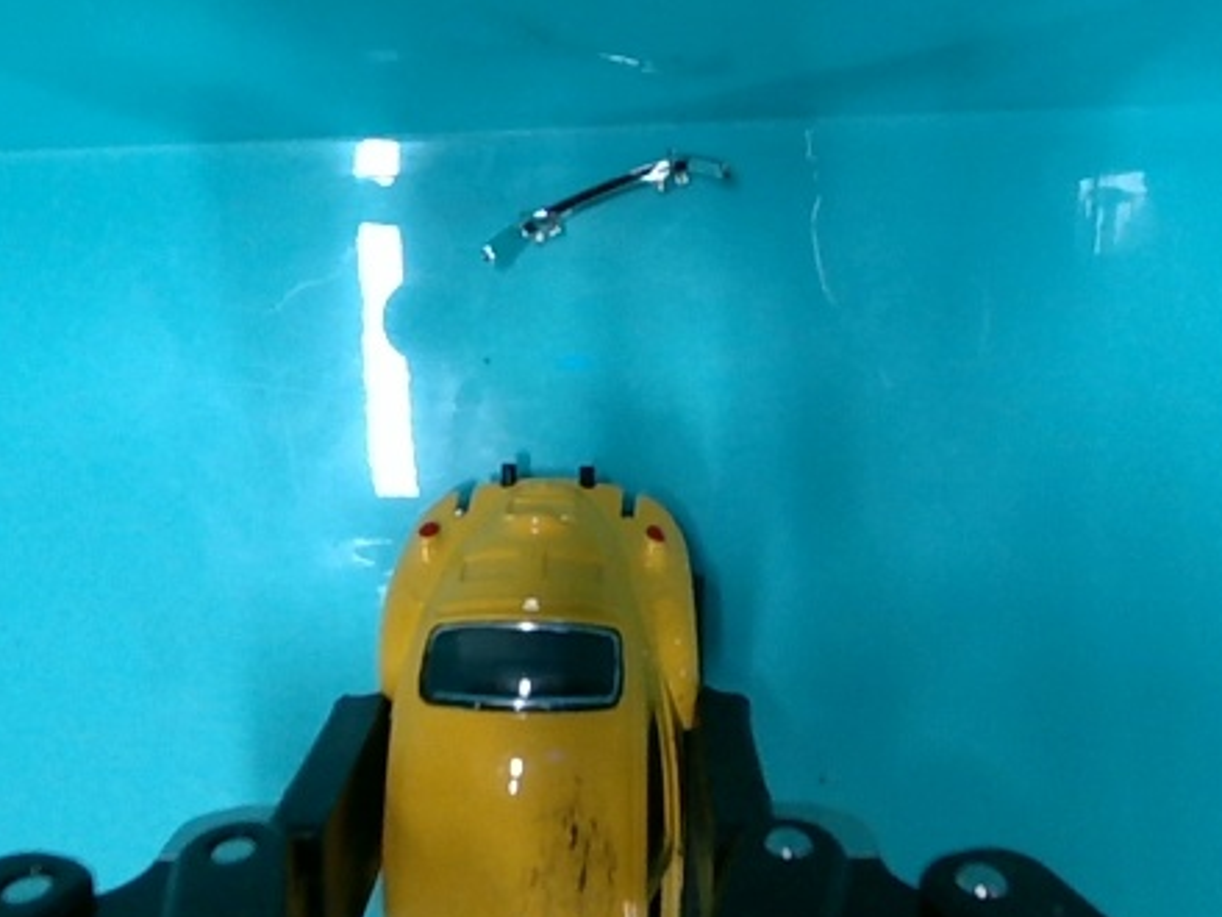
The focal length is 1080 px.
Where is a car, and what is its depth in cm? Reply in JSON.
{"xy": [540, 693], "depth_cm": 13.5}
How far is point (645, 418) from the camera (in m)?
0.18
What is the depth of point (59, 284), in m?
0.18
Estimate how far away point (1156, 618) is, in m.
0.18
